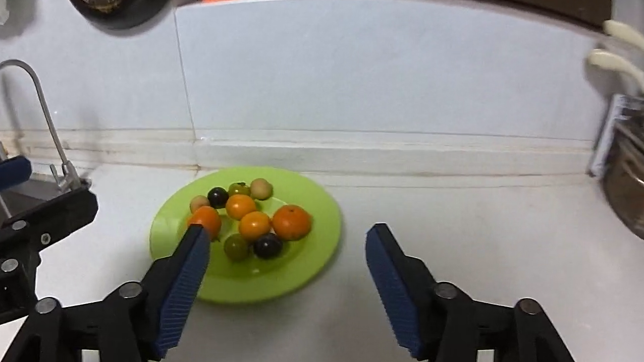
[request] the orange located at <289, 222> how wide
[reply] 1.7 inches
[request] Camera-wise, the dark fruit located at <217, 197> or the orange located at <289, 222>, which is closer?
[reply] the orange
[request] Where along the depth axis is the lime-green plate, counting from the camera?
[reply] 10.9 inches
